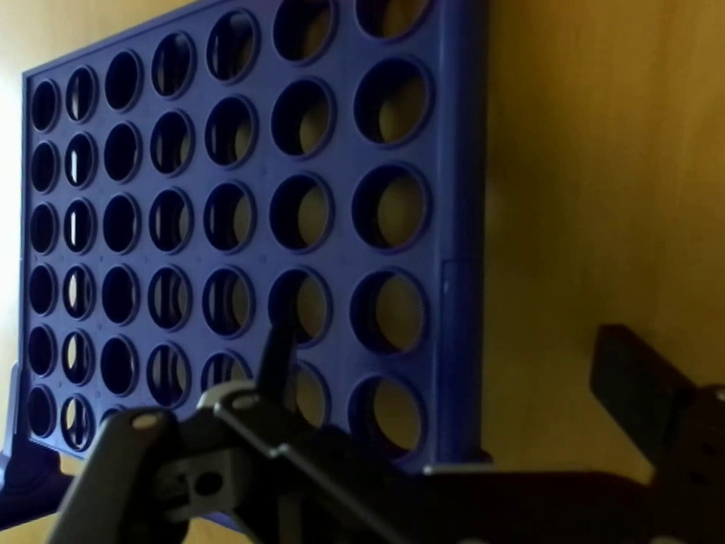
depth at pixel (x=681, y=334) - 15 centimetres
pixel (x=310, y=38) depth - 18 centimetres
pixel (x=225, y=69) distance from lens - 19 centimetres
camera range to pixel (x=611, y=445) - 16 centimetres
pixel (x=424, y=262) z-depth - 15 centimetres
